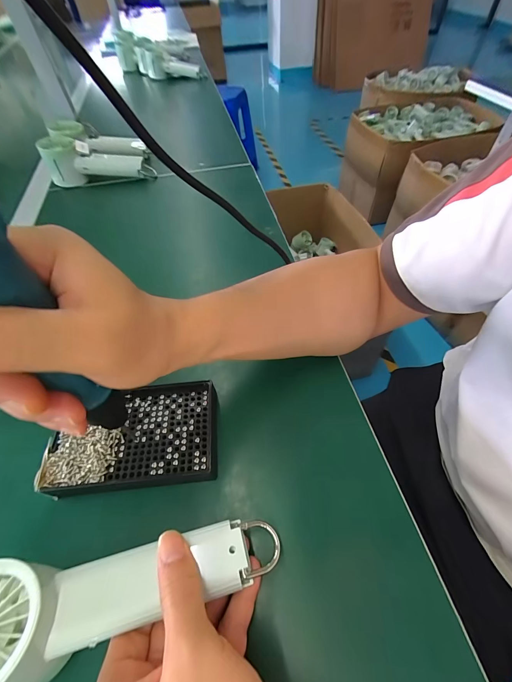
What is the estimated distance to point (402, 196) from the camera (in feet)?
4.971

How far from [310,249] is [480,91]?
0.690 meters

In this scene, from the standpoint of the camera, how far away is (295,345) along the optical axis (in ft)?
0.864

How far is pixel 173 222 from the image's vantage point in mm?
737

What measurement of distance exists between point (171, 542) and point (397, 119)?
2315 mm

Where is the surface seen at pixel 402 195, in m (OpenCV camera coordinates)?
(0.749, -0.729, 1.510)

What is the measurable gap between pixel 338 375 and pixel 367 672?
0.856 feet

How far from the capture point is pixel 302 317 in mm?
269

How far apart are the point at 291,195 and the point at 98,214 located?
0.776m

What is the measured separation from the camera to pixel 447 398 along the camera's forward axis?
0.330 metres

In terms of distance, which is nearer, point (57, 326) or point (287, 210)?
point (57, 326)

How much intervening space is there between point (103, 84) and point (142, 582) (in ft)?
0.834

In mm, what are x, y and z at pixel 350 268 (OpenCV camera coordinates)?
(92, -69, 285)

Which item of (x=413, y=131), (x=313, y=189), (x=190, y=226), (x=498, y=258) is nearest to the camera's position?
(x=498, y=258)

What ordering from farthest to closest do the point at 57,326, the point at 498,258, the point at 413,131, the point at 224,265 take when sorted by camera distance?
1. the point at 413,131
2. the point at 224,265
3. the point at 498,258
4. the point at 57,326

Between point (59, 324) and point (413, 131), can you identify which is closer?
point (59, 324)

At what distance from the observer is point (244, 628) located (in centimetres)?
16.5

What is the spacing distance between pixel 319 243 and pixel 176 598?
1367 millimetres

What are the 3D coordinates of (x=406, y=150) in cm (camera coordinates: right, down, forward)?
(78.2, -97.0, 155.9)

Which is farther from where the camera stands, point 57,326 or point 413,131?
point 413,131

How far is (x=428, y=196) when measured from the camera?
153.3cm

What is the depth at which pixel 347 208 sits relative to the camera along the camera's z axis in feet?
4.061

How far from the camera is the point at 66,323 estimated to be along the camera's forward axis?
0.114m
